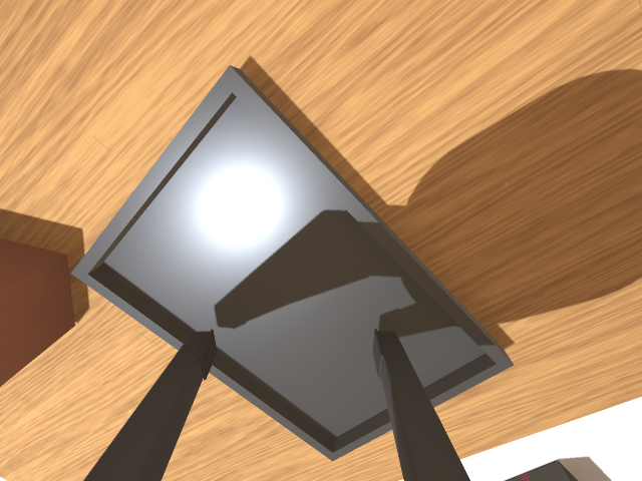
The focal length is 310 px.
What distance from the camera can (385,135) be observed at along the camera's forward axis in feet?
0.331

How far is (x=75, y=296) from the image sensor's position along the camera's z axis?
0.137m

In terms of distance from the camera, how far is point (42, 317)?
122 millimetres

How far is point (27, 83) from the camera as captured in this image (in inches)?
4.01

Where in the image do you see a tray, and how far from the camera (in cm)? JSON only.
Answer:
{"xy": [281, 275], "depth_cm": 12.2}

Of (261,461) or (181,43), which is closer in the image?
(181,43)

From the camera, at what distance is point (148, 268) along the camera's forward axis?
0.408 feet

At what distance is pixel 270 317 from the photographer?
0.428 ft

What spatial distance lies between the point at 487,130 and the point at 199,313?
0.130 meters

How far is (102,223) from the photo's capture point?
0.121m

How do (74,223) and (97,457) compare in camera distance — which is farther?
(97,457)

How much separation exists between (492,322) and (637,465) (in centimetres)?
12.7

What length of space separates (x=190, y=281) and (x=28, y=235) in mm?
69

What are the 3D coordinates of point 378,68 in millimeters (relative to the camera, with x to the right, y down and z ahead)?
(18, -53, 93)

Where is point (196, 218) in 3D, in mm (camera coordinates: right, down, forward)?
(-47, -8, 114)

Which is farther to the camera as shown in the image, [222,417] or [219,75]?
[222,417]

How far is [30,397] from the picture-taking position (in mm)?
167

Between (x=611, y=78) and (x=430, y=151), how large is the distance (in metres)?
0.054
